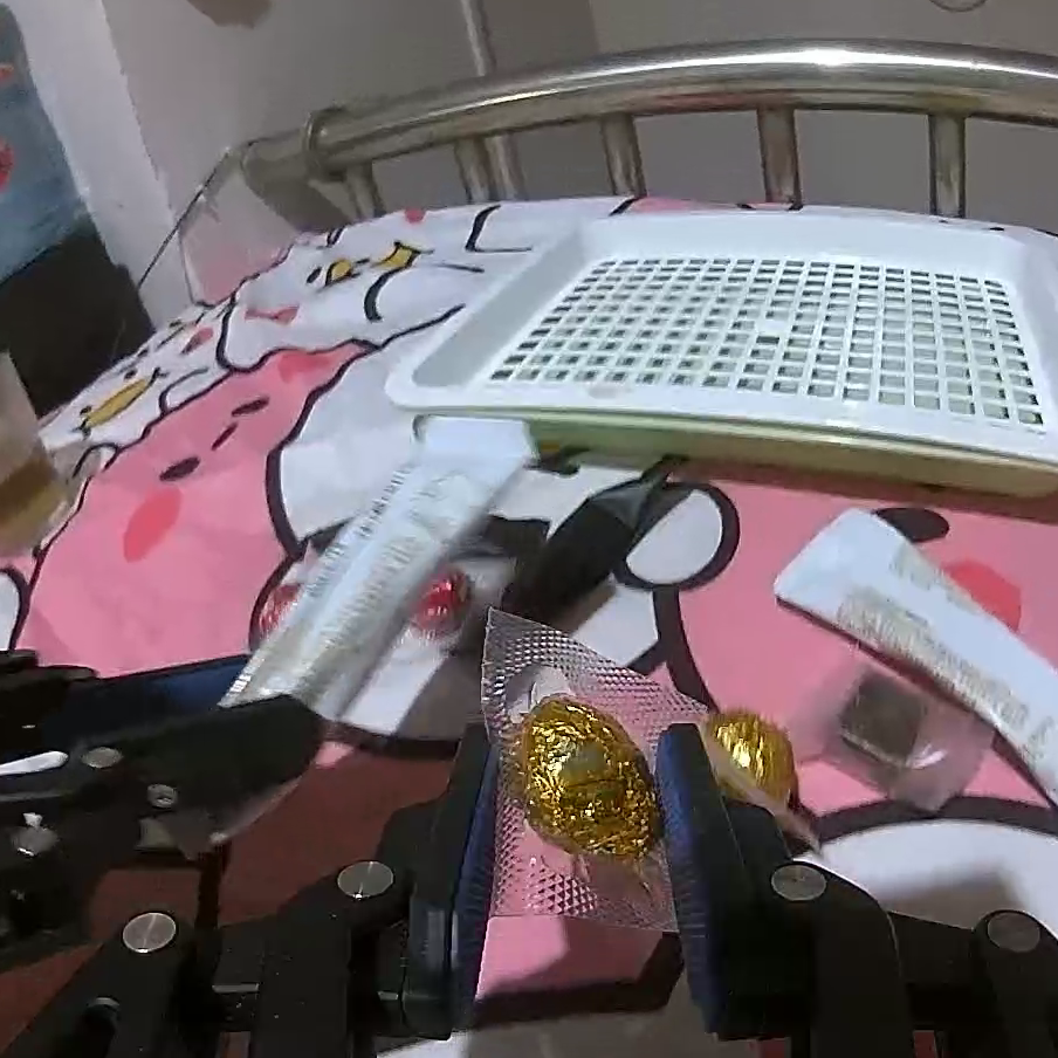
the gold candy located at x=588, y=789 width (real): 2.1 cm
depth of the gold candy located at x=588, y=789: 11.0 cm
